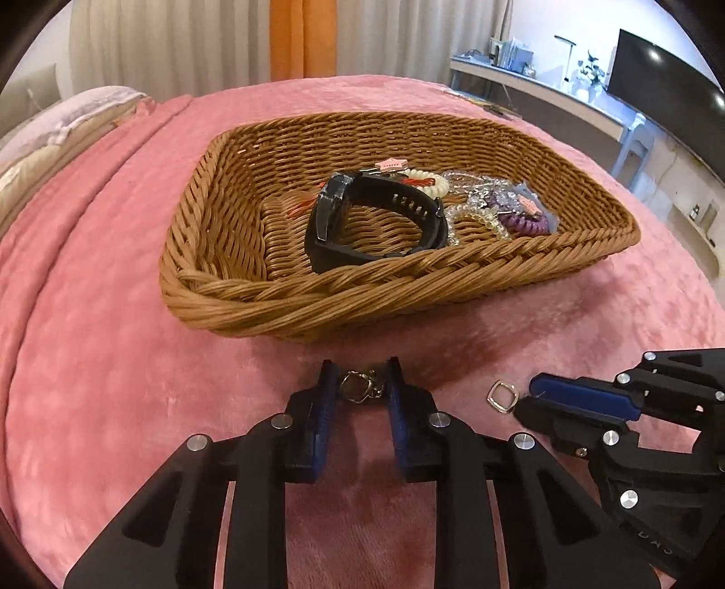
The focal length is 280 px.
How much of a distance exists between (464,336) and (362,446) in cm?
7.3

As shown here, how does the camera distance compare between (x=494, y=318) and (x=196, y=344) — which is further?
(x=494, y=318)

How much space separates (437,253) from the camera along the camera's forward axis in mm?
79

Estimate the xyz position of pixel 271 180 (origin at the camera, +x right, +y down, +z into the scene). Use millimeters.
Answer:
(-70, -91, 192)

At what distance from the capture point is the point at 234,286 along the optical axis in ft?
0.23

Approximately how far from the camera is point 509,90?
138.6 cm

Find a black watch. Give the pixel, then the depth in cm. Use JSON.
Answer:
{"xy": [372, 222], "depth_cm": 16.3}

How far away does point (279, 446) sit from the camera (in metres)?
0.07

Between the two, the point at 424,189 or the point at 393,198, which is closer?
the point at 393,198

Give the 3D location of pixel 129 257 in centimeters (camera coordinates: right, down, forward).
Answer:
(-18.0, -3.3, 15.8)

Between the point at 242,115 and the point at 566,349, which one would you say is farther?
the point at 242,115

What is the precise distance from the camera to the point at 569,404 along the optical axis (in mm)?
93

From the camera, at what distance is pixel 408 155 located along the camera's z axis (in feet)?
0.71

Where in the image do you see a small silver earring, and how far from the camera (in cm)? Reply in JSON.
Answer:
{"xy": [357, 385], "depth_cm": 11.4}

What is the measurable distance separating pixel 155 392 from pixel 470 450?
0.13 m

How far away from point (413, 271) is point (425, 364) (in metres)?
0.06

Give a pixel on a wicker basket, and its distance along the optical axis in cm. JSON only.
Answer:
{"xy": [254, 290], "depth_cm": 6.9}

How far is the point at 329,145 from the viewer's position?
19.5 centimetres

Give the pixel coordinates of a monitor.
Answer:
(661, 91)

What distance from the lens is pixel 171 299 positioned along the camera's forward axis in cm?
6.7

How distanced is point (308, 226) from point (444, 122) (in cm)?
18.9

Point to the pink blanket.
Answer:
[113, 340]
